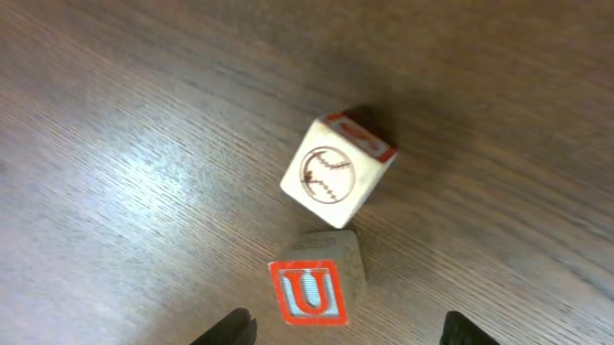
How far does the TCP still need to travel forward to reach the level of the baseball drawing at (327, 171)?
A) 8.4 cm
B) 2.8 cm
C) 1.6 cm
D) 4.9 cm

D

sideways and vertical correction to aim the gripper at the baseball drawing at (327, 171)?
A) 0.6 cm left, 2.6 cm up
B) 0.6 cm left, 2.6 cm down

A

